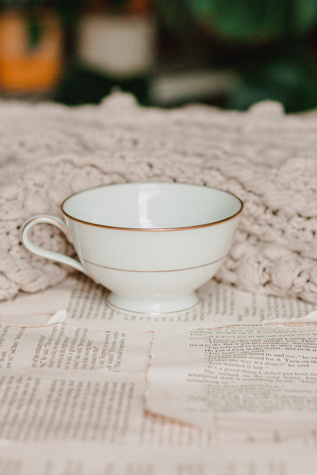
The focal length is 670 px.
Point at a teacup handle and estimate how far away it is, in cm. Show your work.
Pixel: (46, 251)
Endpoints: (28, 219), (85, 273)
Apparent span = √((85 - 28)² + (273 - 219)²) = 79 px
Real span ≈ 4.4 cm
Distance = focal length × real span / apparent span = 670 × 4.4 / 79 = 37.3 cm
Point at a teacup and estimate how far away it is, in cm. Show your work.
Pixel: (145, 241)
Endpoints: (22, 239), (231, 241)
Apparent span = √((231 - 22)² + (241 - 239)²) = 209 px
Real span ≈ 11.2 cm
Distance = focal length × real span / apparent span = 670 × 11.2 / 209 = 35.9 cm
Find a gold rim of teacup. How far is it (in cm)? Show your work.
Pixel: (153, 228)
Endpoints: (62, 211), (242, 210)
Apparent span = √((242 - 62)² + (211 - 210)²) = 180 px
Real span ≈ 9.0 cm
Distance = focal length × real span / apparent span = 670 × 9.0 / 180 = 33.5 cm
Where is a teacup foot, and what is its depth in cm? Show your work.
Pixel: (153, 304)
Endpoints: (108, 302), (196, 303)
Apparent span = √((196 - 108)² + (303 - 302)²) = 88 px
Real span ≈ 4.8 cm
Distance = focal length × real span / apparent span = 670 × 4.8 / 88 = 36.5 cm
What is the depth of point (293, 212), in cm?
38.7
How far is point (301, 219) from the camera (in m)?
0.387
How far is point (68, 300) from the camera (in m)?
0.383
